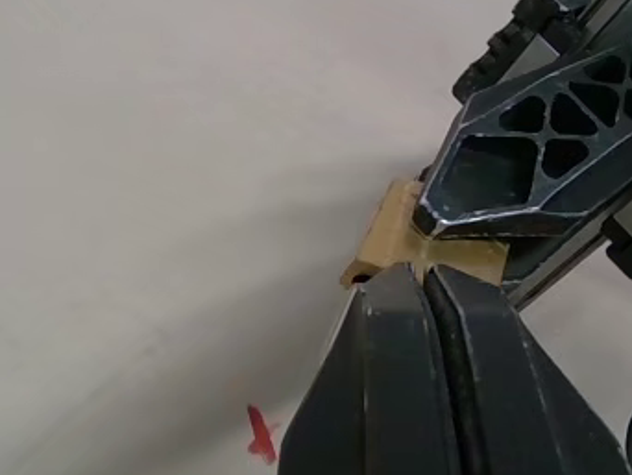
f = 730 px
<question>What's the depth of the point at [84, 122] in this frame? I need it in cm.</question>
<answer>24.3 centimetres</answer>
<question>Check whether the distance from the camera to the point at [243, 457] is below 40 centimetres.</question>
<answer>yes</answer>
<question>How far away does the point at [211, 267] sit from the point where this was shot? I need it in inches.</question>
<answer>8.9 inches</answer>
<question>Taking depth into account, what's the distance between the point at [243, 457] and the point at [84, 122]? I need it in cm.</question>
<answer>12.2 centimetres</answer>
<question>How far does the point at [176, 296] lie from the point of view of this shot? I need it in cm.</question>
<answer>21.4 centimetres</answer>
